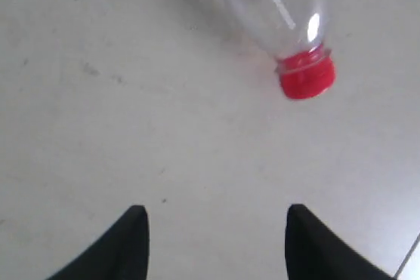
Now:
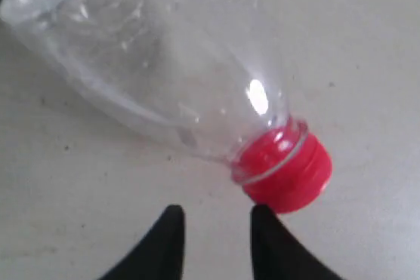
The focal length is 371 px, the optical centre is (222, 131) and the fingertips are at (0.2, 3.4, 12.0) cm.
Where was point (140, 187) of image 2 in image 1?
[218, 65]
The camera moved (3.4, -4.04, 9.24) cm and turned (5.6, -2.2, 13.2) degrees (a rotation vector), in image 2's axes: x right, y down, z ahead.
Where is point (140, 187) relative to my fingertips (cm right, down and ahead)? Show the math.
Same point in image 1: (218, 65)
Lens distortion: small
With the camera's turn undone = (218, 65) rotated by (-5.6, 2.2, -13.2) degrees = (221, 103)
Shift in y = 103 − 187 = -84 px
Pixels from centre = 103 − 131 = -28 px
Depth = (focal length × move down − pixels from centre × move ahead) / shift = (371 × (-4.04) − (-28) × 9.24) / (-84) = (-1498.84 − (-258.72)) / (-84) = -1240.12 / (-84) = 14.8 cm
Right of the camera = (x − centre x) × depth / focal length = (140 − 222) × 14.8 / 371 = -3.3 cm
Down from the camera = (y − centre y) × depth / focal length = (187 − 131) × 14.8 / 371 = 2.2 cm
Offset = (right, down, depth) − fingertips = (-3.3, 2.2, 14.8) − (0.2, 3.4, 12.0) = (-3.5, -1.2, 2.8) cm
If I closed now, would that point be between the fingertips? no
